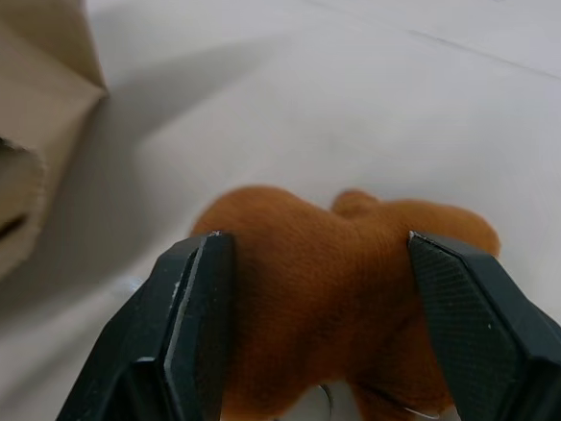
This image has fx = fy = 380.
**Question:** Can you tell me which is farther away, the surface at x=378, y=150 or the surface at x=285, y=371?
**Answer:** The surface at x=378, y=150.

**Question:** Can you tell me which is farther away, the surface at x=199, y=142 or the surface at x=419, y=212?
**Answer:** The surface at x=199, y=142.

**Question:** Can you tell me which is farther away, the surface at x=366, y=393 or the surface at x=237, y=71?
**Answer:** The surface at x=237, y=71.

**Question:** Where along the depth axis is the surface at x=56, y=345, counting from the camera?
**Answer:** 4.5 inches.

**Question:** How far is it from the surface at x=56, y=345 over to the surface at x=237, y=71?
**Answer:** 5.7 inches.

